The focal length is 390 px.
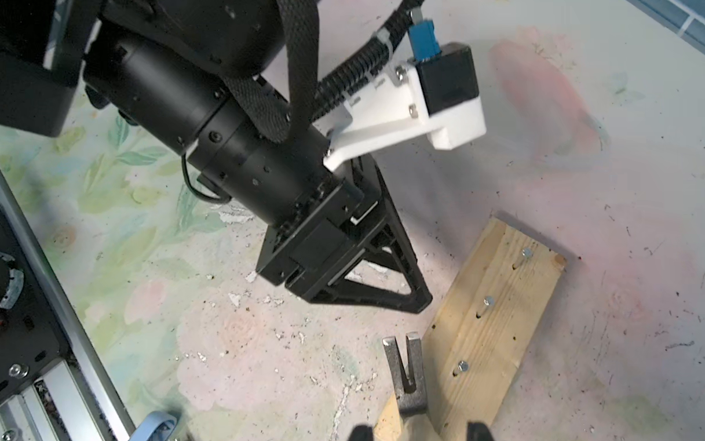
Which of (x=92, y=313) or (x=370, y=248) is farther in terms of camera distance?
(x=92, y=313)

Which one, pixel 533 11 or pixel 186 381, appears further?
pixel 533 11

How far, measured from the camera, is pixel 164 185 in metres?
0.466

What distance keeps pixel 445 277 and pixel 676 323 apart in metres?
0.222

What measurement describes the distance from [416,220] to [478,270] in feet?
0.298

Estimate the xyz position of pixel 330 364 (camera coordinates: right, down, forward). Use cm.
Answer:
(-1.7, 12.4, 36.7)

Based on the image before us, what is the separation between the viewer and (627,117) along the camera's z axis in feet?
1.340

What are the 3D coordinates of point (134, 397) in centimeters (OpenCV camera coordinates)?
(-19.2, 14.9, 38.8)

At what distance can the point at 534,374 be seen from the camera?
1.097 feet

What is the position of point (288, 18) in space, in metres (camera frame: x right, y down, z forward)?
(-0.022, -0.069, 0.148)

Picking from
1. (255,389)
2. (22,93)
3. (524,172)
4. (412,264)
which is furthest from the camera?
(524,172)

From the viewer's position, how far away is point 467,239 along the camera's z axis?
388mm

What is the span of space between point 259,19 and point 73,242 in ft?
1.312

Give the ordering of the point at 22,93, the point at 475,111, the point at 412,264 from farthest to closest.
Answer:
the point at 412,264, the point at 475,111, the point at 22,93

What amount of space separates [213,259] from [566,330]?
35.4cm

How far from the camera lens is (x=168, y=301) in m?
0.416

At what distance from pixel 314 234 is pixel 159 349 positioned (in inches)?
10.53

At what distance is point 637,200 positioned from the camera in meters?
0.374

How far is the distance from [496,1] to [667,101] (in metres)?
0.242

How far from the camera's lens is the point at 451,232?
15.50 inches

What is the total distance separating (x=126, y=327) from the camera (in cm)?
41.3

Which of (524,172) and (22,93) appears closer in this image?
(22,93)

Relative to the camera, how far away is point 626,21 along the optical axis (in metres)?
0.455
